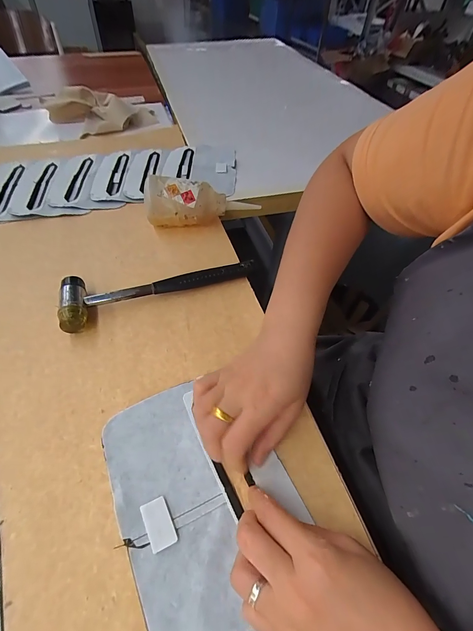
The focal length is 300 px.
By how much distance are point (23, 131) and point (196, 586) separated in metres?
0.943

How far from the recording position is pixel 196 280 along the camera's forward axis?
36.6 cm

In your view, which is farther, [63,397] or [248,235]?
[248,235]

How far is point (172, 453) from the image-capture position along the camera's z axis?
0.813 feet

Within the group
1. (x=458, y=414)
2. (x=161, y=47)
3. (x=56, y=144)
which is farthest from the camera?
(x=161, y=47)

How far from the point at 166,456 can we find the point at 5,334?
23.5 cm

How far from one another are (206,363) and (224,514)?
136mm

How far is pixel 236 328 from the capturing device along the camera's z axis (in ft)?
1.107

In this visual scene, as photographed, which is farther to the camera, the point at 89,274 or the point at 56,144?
the point at 56,144

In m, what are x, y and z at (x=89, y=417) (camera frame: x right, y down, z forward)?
(-0.137, 0.095, 0.266)

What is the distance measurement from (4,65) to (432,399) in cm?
124.1

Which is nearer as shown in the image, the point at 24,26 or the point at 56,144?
the point at 56,144

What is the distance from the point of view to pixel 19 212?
45.6 centimetres

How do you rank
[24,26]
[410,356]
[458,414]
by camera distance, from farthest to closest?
[24,26] > [410,356] > [458,414]

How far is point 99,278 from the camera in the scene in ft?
1.265

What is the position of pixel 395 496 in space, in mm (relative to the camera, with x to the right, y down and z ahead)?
(102, 117, 192)

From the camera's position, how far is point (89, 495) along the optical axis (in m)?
0.226

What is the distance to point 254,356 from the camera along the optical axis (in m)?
0.254

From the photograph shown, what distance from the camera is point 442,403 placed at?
18.3cm

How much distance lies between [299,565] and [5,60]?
1259mm

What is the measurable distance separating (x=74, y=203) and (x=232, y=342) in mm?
367

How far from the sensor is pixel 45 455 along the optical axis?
0.794 feet

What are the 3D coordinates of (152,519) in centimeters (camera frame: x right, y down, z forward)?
(-6.3, 15.3, 21.2)
